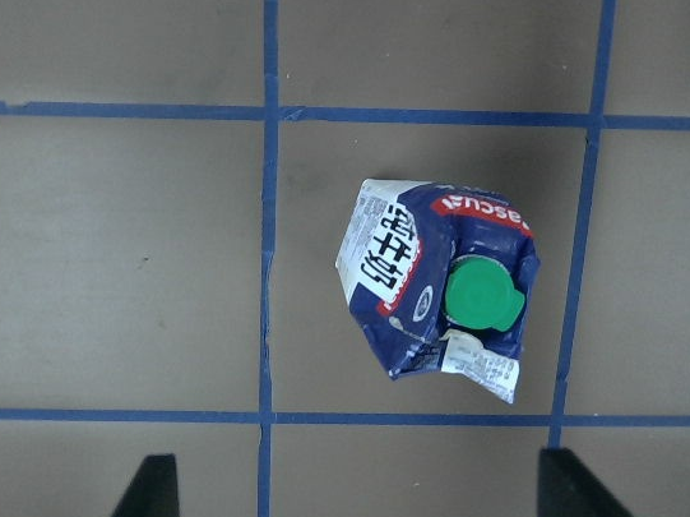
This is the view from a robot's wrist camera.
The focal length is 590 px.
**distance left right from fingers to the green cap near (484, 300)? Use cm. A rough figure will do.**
6 centimetres right

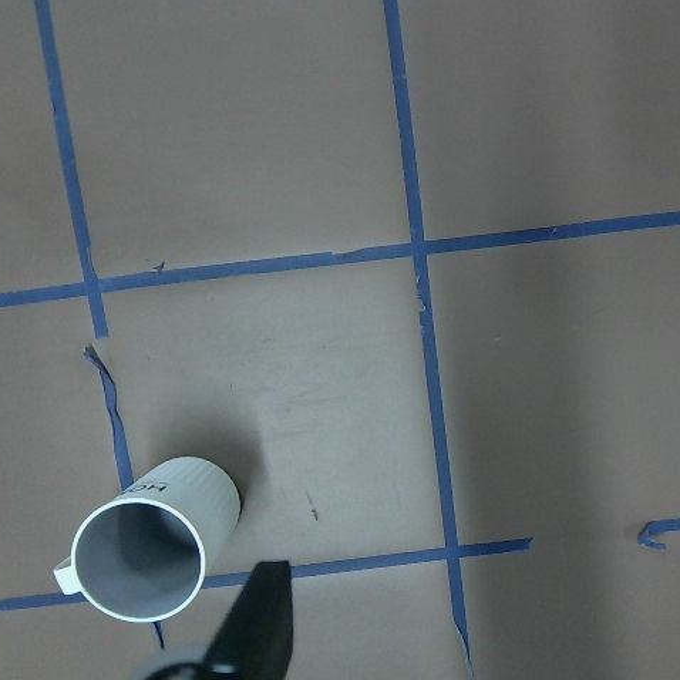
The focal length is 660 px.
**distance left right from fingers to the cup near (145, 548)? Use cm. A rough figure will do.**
23 centimetres left

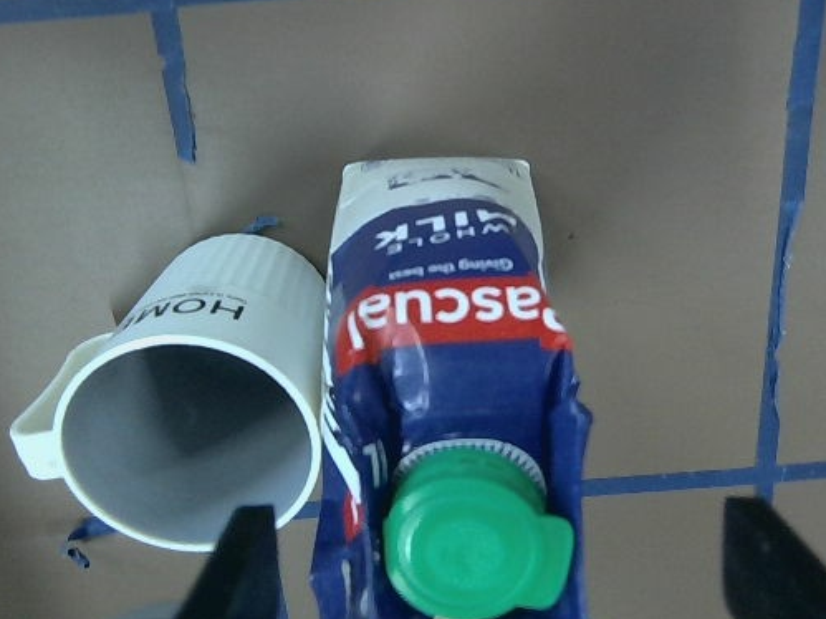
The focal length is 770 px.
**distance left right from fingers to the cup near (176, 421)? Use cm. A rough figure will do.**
12 centimetres left

